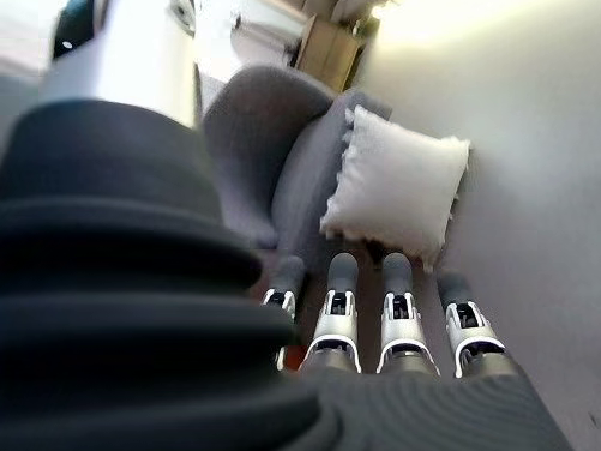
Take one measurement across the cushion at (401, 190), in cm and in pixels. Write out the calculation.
Physical span ~ 35.7 cm
Edges: (342, 171), (451, 206)
Apparent span = sqrt((451 - 342)**2 + (206 - 171)**2) = 114 px
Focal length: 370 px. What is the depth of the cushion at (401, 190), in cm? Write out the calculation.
Distance from the camera = focal length * physical span / apparent span = 370 * 35.7 / 114 = 115.9 cm
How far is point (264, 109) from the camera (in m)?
1.65
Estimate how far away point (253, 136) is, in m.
1.72
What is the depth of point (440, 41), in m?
1.74
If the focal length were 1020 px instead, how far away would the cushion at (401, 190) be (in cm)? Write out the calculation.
Distance from the camera = focal length * physical span / apparent span = 1020 * 35.7 / 114 = 319.4 cm
